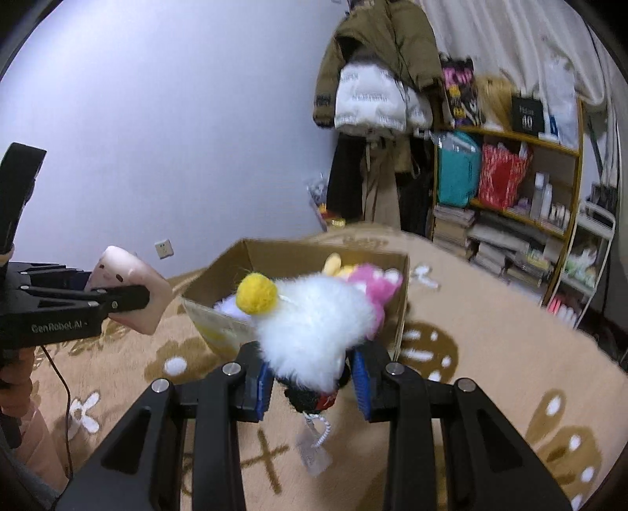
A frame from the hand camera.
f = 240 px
**Which one is deeper in the image, the paper tag or the cardboard box?
A: the paper tag B: the cardboard box**
B

**Estimate depth: the fluffy white plush.
A: 20.0 cm B: 10.2 cm**
B

**What's the grasp width for the fluffy white plush?
A: 7.7 cm B: 3.6 cm**
B

